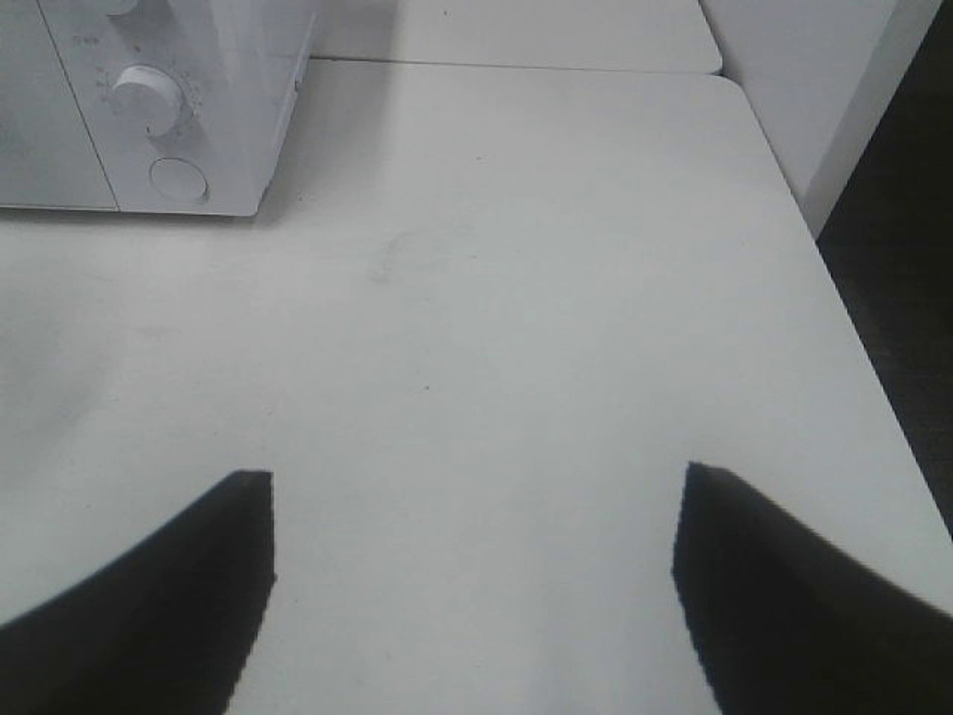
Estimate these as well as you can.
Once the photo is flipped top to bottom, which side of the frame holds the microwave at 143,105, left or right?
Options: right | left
left
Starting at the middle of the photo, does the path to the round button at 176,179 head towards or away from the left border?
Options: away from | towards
towards
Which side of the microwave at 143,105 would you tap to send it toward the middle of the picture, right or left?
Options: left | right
left
